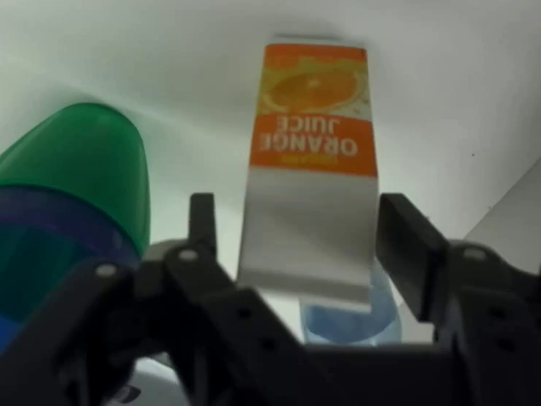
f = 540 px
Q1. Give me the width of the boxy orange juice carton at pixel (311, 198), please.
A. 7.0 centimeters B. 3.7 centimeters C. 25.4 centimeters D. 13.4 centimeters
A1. B

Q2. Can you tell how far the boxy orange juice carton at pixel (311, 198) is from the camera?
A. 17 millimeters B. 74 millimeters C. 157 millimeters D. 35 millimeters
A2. C

